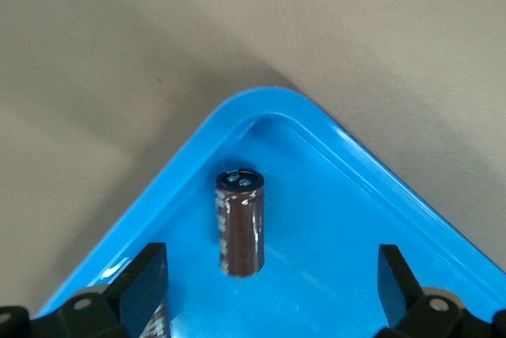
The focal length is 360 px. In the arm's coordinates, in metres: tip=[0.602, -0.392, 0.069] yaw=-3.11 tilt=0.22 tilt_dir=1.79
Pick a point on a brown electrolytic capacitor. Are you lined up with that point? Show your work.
Brown electrolytic capacitor: at (240, 222)
Where the gripper would land: (274, 190)
Offset right in the image ≈ -0.019 m
Offset up in the image ≈ -0.005 m
Image right, in the arm's axes = (cos(yaw), sin(yaw)) = (cos(-3.11), sin(-3.11)) = (-1.000, -0.032)
Image up, in the arm's axes = (-sin(yaw), cos(yaw)) = (0.032, -1.000)
Move = offset right × image right + offset up × image up = -0.019 × (-1.000, -0.032) + (-0.005) × (0.032, -1.000) = (0.019, 0.006) m
Goal = tip + move = (0.602, -0.392) + (0.019, 0.006) = (0.621, -0.386) m
Length of the move = √(0.019² + 0.006²) = 0.01992 m
Lined up (within 0.02 m)? 0.01992 < 0.02, so yes
